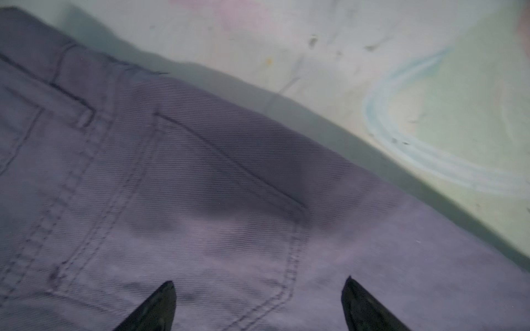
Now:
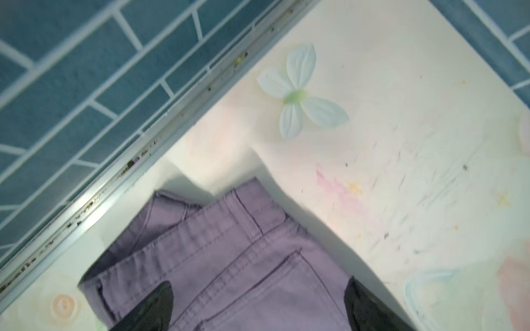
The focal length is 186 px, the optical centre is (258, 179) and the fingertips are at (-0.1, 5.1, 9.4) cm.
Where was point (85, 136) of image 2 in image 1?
out of view
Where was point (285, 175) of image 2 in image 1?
[119, 14]
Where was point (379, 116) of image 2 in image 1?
out of view
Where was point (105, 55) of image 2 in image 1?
out of view
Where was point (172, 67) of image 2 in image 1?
out of view
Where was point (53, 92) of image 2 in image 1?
out of view
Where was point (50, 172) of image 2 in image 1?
out of view
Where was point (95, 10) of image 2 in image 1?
out of view
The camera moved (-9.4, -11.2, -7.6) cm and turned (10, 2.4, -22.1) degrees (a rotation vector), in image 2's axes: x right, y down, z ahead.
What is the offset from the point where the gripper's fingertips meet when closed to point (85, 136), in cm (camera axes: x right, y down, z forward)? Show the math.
Match in image 1: out of view, so can't triangulate
Estimated depth ~ 19.1 cm
Right of the camera ~ -17.8 cm
Down from the camera ~ -4.2 cm
From the fingertips = (right, down, depth) - fingertips = (-17.8, -4.2, 19.1) - (-0.1, 5.1, 9.4) = (-17.7, -9.3, 9.7) cm
Is that point where the fingertips would close? no
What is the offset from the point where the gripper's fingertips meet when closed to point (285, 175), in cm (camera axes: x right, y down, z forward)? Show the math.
Match in image 1: (119, 14)
Lens distortion: small
Corrected for the turn = (119, 14) rotated by (-10, -2.4, 22.1) degrees = (186, 27)
Parallax in y = 27 - 175 = -148 px
Pixels from centre = 27 - 179 = -152 px
Depth = (focal length * move down - pixels from centre * move ahead) / parallax = (186 * (-11.2) - (-152) * (-7.6)) / (-148) = (-2083.2 - 1155.2) / (-148) = -3238.4 / (-148) = 21.9 cm
Right of the camera = (x - centre x) * depth / focal length = (285 - 258) * 21.9 / 186 = 3.2 cm
Down from the camera = (y - centre y) * depth / focal length = (175 - 179) * 21.9 / 186 = -0.5 cm
From the fingertips = (right, down, depth) - fingertips = (3.2, -0.5, 21.9) - (-0.1, 5.1, 9.4) = (3.3, -5.6, 12.5) cm
Is that point where the fingertips would close? no
